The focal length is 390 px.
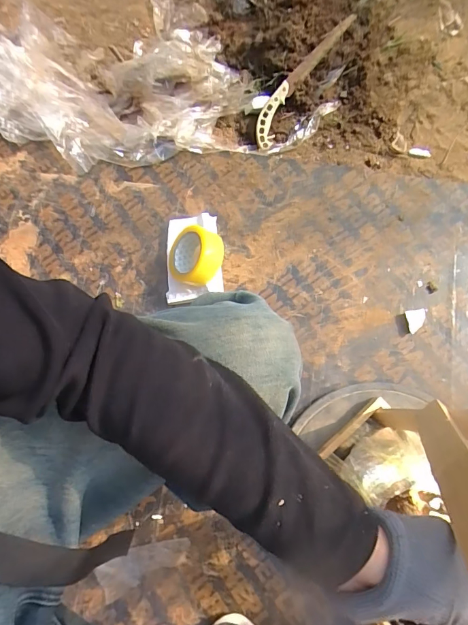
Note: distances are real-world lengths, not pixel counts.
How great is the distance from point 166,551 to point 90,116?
0.942 meters

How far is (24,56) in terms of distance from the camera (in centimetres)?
86.3

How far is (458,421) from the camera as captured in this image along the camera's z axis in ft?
1.333

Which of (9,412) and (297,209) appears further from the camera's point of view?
(297,209)

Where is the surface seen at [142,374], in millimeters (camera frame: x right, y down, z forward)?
(-56, 38, 235)

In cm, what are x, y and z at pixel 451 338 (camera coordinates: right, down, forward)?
(45.1, 5.3, 80.2)

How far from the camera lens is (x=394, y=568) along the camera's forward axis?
0.222m

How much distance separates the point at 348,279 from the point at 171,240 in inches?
15.35

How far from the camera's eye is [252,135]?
96.3cm

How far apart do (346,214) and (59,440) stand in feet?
2.513

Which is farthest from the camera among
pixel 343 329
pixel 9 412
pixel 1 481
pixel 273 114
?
pixel 273 114

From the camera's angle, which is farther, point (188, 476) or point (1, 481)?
point (1, 481)

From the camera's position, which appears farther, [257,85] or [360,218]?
[257,85]

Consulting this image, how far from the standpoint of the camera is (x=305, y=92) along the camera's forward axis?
1.000 meters

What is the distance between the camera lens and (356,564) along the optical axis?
226 millimetres

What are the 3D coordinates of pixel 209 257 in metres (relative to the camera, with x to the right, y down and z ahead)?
(-0.045, -0.101, 0.715)

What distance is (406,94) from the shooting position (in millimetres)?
1068

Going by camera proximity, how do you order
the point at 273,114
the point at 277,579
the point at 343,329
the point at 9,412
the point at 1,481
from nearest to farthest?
the point at 9,412 → the point at 1,481 → the point at 277,579 → the point at 343,329 → the point at 273,114

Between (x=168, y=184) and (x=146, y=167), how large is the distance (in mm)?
64

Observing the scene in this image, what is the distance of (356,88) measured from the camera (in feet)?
3.420

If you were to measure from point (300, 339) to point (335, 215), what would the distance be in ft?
0.994

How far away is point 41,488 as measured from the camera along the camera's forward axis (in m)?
0.330

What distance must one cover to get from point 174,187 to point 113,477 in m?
0.693
